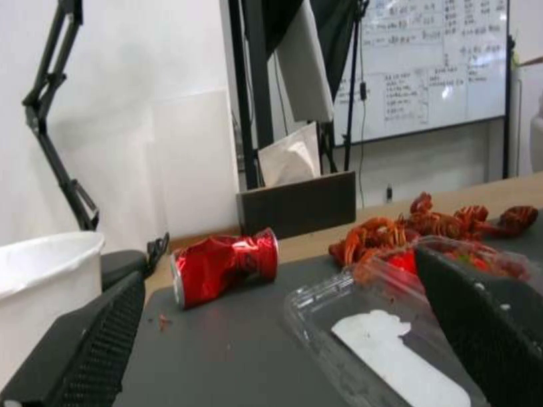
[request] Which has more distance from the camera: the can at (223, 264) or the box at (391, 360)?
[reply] The can.
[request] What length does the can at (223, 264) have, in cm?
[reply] 14 centimeters.
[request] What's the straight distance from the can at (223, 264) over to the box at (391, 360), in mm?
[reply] 218 millimeters.
